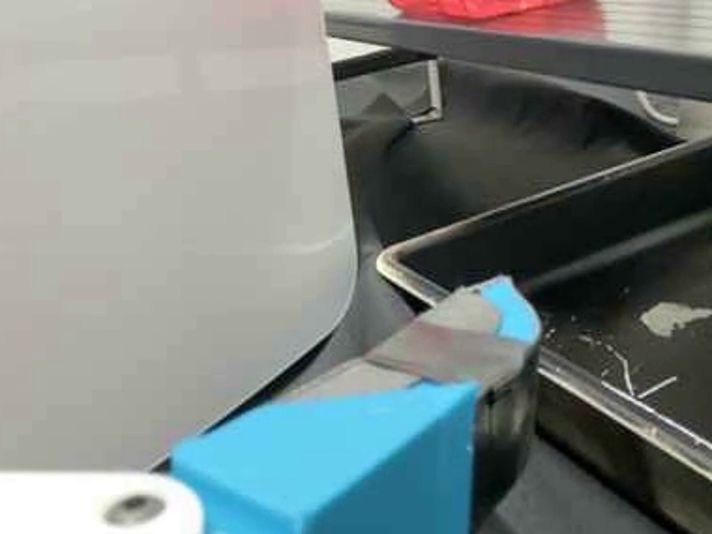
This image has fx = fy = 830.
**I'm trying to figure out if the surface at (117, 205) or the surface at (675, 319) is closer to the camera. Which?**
The surface at (117, 205).

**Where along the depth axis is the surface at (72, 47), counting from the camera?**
26.9cm.

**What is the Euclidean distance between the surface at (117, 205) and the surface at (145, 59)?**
5.1cm.

